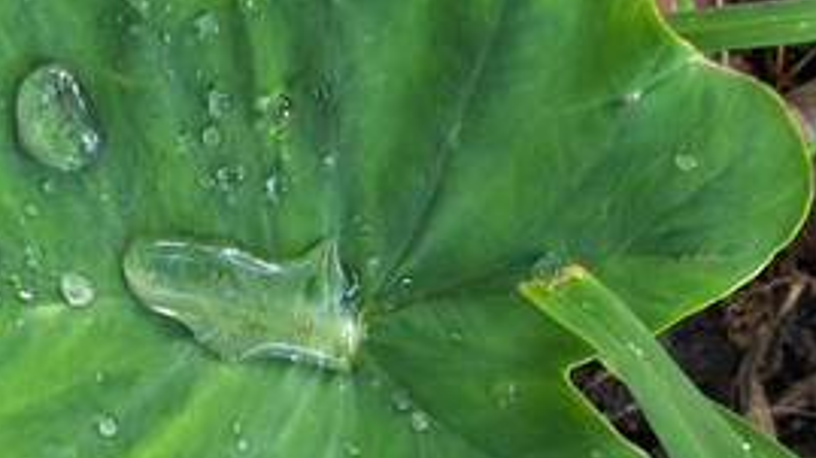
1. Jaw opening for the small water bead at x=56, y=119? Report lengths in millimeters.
About 11 millimeters.
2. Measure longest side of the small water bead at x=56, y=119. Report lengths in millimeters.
About 16 millimeters.
